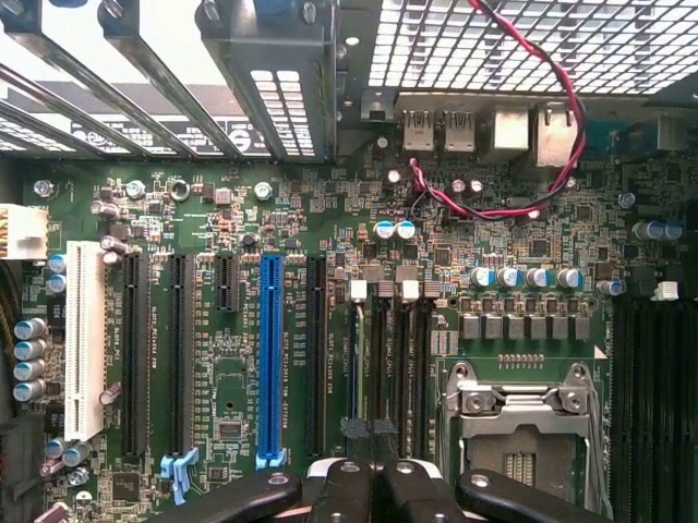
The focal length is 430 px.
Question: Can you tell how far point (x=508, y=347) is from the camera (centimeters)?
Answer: 20.2 centimeters.

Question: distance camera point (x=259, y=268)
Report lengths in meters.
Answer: 0.199 meters.

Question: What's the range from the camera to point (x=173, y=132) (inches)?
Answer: 6.3 inches.

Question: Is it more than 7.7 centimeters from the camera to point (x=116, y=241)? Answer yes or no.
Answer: Yes.

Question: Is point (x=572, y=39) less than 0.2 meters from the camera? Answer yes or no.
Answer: Yes.

